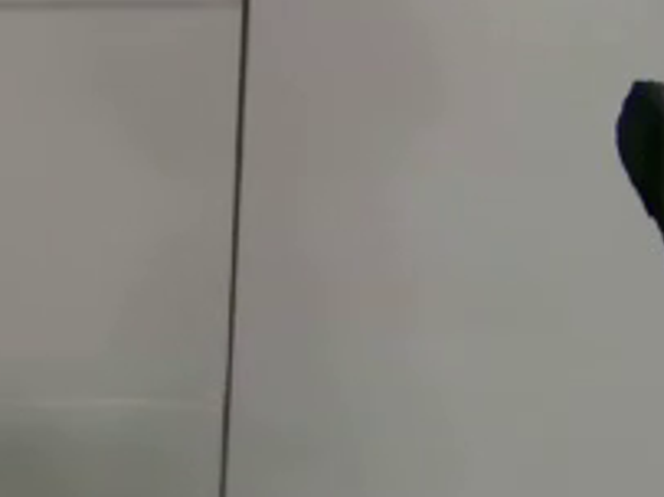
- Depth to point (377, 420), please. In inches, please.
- That's 22.1 inches.
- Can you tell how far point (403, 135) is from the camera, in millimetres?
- The depth is 411 millimetres.
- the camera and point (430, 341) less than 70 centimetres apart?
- yes
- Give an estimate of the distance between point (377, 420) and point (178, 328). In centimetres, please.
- Looks like 12.8 centimetres.
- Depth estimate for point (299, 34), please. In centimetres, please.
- Roughly 36.6 centimetres from the viewpoint.
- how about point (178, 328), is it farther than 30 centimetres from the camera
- yes
